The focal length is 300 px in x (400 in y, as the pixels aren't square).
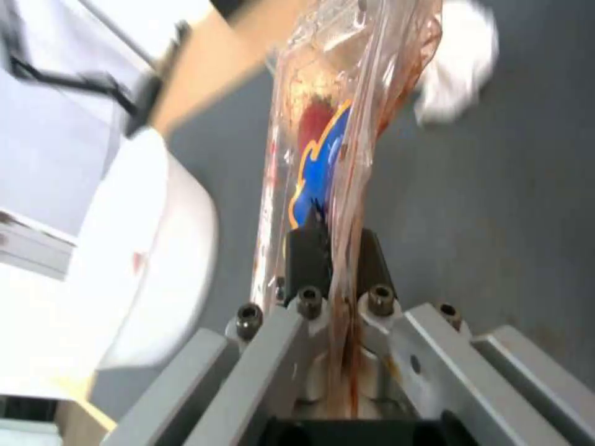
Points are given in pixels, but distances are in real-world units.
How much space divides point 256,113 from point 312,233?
1.016ft

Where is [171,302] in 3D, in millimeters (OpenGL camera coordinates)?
(-133, -62, -315)

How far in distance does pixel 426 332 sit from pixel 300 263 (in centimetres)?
4.8

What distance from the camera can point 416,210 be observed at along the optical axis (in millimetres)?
218

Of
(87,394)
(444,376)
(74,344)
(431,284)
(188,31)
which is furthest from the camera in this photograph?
(188,31)

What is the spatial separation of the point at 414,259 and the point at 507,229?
2.19 inches

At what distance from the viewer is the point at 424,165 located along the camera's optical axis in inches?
8.84

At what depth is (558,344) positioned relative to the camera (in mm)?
150

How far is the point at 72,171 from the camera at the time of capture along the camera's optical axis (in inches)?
38.39

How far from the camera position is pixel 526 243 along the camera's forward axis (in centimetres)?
17.0

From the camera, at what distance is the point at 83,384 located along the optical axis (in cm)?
50.0

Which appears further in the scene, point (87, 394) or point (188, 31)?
point (188, 31)

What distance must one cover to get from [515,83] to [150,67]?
94.8 cm

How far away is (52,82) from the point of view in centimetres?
72.5

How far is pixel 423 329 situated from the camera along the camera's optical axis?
0.249 ft

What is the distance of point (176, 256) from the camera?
1.023 ft

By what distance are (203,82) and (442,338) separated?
584mm

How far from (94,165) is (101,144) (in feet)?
0.202

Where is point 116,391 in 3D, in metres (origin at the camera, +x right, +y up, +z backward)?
(-0.258, -0.179, -0.426)

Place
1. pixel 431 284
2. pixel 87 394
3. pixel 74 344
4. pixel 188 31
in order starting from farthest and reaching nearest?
pixel 188 31, pixel 87 394, pixel 74 344, pixel 431 284

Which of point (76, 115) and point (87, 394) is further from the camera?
point (76, 115)

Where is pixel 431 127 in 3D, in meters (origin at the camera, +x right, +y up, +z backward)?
(0.101, 0.055, -0.229)

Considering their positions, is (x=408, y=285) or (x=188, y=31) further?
(x=188, y=31)
